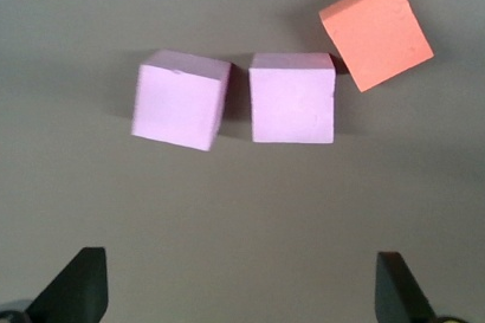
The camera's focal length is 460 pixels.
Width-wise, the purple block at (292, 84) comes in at 6.1 cm.
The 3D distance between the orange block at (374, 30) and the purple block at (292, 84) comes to 7.2 cm.
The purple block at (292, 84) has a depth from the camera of 34.6 cm.
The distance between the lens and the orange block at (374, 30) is 33.0 cm.
